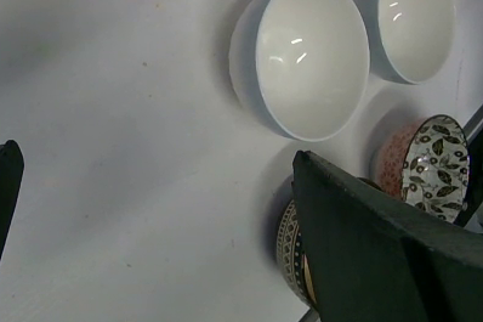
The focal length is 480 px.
How far away is the patterned bowl at [422, 163] from the hand's fingertips?
Answer:
439 mm
How far away is the white bowl at [299, 45] from the hand's fingertips?
Answer:
269 mm
